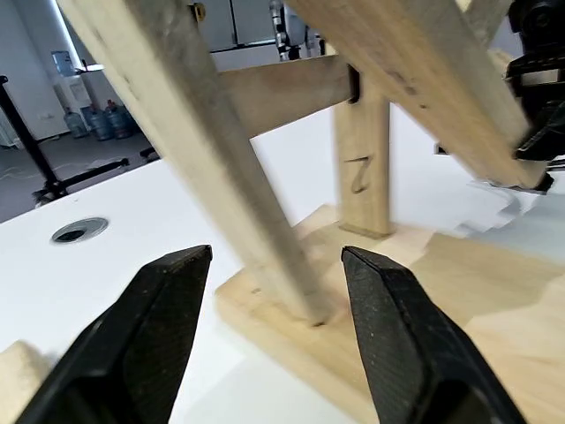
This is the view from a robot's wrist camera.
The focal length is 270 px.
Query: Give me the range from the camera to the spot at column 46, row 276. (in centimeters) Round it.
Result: Maybe 24cm.
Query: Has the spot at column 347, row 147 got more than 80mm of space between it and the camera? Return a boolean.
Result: true
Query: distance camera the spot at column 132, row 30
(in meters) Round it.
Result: Close to 0.07m.
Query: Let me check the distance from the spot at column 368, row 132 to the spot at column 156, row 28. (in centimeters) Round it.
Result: My estimate is 14cm.
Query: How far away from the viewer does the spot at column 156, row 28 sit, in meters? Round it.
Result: I'd estimate 0.07m.
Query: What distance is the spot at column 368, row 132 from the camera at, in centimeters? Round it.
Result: Looks like 18cm.
